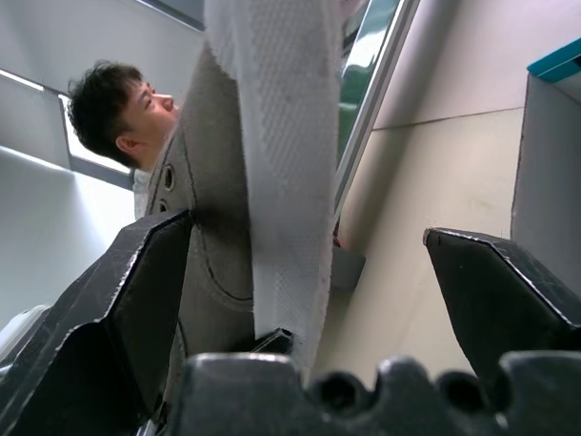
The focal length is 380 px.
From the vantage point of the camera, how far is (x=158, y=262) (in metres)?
0.074

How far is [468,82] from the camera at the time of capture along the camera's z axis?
1.179ft

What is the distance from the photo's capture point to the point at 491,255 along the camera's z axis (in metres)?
0.076

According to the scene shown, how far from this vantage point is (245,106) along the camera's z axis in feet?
0.232

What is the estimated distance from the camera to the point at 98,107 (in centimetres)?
83.7

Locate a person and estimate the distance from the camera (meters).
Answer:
(118, 109), 0.842 meters

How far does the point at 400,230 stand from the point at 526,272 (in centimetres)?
31.6

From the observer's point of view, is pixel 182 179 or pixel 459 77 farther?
pixel 459 77

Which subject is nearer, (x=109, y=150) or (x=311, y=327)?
(x=311, y=327)

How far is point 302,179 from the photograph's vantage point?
77mm

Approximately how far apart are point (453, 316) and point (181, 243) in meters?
0.067

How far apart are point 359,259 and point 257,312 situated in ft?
1.068

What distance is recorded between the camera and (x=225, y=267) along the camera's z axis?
0.105m

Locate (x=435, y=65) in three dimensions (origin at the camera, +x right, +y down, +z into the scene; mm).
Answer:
(161, -169, 414)

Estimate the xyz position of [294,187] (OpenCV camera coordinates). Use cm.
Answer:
(0.1, -0.6, 7.8)

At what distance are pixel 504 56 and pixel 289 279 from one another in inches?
13.47

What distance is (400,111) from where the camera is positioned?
44.5cm

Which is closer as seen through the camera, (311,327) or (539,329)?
(539,329)
